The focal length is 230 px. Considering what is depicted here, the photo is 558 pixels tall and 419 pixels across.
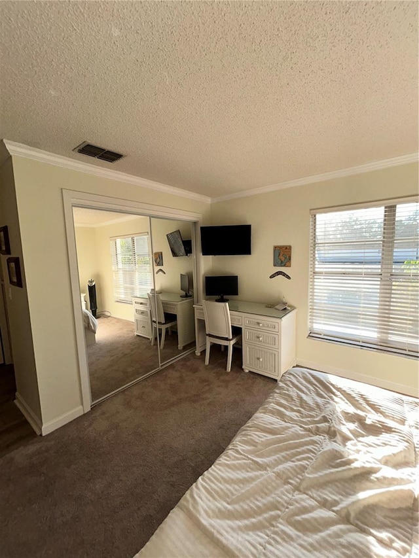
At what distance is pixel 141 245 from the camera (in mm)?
2914

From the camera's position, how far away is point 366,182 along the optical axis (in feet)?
8.40

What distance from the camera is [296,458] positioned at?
41.2 inches

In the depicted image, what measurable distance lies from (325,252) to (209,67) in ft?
7.94

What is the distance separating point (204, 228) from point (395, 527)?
3322 millimetres

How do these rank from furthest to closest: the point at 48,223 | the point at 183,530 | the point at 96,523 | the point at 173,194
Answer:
the point at 173,194 → the point at 48,223 → the point at 96,523 → the point at 183,530

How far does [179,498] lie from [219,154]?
2.78m

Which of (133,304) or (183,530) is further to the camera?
(133,304)

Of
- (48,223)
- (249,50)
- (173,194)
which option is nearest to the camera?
(249,50)

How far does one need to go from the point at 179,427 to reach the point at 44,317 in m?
1.60

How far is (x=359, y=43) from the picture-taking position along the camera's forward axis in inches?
41.6

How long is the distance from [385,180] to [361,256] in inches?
33.2

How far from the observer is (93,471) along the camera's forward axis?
1722mm

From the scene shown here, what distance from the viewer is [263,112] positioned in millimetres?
1543

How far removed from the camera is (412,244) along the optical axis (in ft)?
7.85

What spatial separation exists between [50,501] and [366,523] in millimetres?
1890

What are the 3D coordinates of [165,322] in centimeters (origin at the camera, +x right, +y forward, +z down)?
(-63, 331, 64)

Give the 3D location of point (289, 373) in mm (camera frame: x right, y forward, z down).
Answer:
(624, 1785, 739)

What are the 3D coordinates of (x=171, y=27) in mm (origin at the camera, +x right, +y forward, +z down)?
(-160, 949, -1048)

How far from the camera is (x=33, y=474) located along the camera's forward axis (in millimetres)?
1721

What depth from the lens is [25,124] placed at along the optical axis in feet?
5.26

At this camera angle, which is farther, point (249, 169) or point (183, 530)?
point (249, 169)

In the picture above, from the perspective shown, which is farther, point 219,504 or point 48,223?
point 48,223
